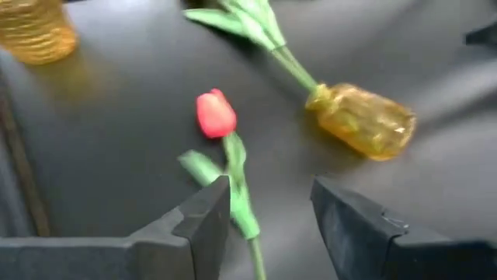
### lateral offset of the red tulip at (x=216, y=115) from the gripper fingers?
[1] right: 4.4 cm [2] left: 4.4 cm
[2]

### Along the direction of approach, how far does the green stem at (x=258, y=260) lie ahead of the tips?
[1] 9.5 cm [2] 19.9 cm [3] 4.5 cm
[1]

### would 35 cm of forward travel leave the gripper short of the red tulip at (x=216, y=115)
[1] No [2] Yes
[1]

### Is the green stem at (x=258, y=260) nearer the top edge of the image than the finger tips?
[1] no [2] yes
[1]

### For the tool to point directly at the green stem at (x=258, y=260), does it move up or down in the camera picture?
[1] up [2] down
[2]

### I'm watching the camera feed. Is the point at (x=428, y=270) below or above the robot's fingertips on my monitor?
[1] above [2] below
[2]

